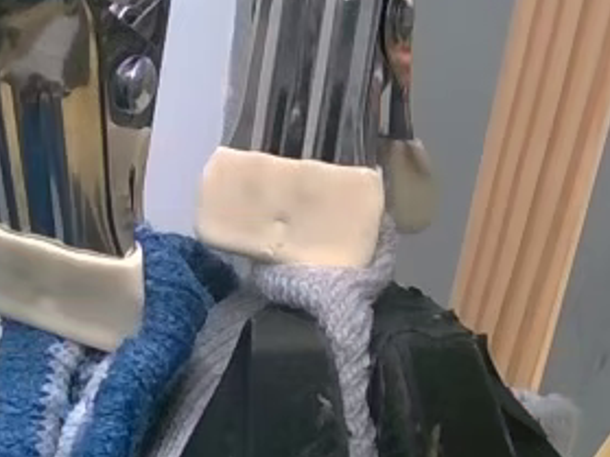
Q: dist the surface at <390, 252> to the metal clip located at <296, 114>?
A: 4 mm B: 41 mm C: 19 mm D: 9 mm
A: C
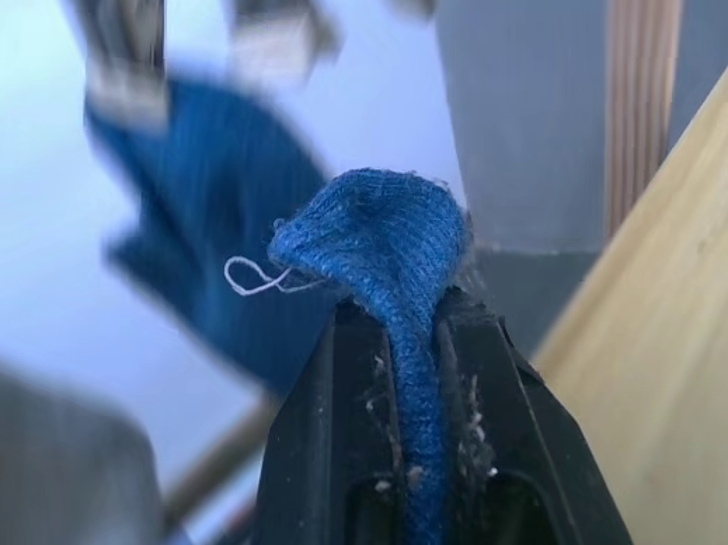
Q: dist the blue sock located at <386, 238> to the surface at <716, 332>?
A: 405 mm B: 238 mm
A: B
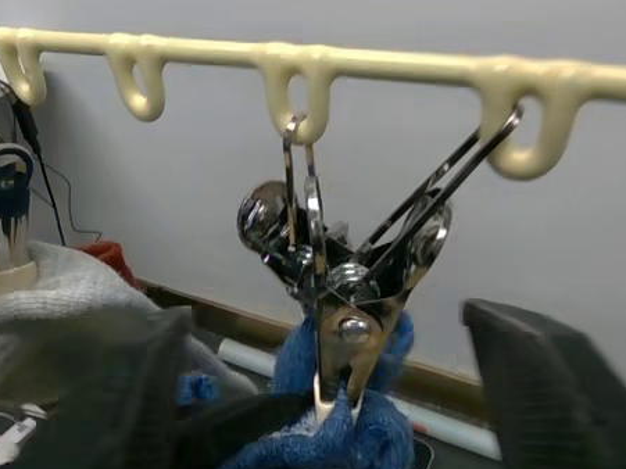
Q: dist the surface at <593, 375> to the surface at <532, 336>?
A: 12 mm.
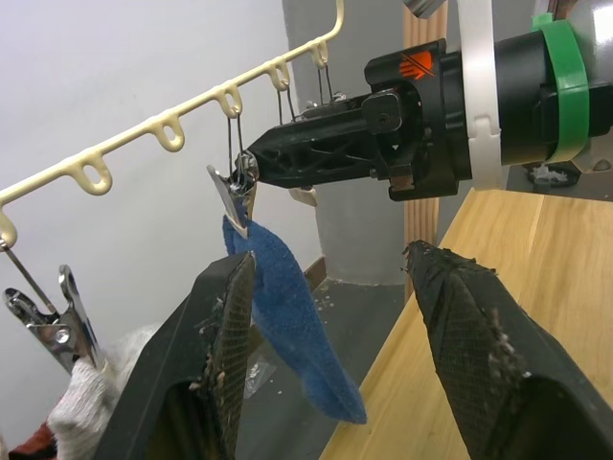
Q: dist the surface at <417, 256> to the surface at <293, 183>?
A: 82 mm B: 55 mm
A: A
